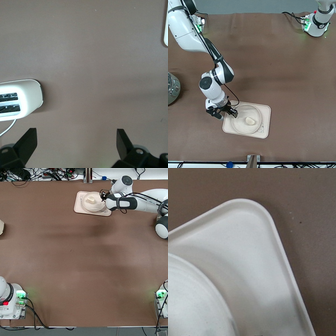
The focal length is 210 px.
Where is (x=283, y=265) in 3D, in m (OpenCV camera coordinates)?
(0.026, 0.011, 0.177)

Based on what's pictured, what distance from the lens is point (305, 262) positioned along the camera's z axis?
177 mm

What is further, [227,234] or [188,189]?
[188,189]

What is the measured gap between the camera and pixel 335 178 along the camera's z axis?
0.583 feet

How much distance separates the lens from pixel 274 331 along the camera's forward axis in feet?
0.57

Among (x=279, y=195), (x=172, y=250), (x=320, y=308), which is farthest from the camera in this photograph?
(x=172, y=250)

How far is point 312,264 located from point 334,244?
0.075 ft

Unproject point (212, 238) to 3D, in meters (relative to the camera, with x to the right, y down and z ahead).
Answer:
(-0.037, -0.012, 0.199)

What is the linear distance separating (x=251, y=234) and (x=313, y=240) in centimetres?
5.2

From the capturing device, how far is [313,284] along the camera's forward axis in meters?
0.17

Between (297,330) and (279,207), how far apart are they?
0.10 meters

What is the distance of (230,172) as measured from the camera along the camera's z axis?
8.18 inches

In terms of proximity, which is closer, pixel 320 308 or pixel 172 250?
pixel 320 308

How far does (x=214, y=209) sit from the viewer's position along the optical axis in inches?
7.61

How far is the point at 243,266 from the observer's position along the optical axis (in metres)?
0.19

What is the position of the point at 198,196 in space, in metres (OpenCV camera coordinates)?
(-0.054, -0.056, 0.216)

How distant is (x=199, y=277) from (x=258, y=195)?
91 mm

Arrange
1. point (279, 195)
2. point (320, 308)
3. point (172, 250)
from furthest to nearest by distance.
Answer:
point (172, 250) > point (279, 195) > point (320, 308)

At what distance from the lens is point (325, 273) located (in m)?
0.17

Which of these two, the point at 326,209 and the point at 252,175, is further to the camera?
the point at 252,175

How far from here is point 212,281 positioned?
192mm

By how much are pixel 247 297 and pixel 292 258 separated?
0.05 m
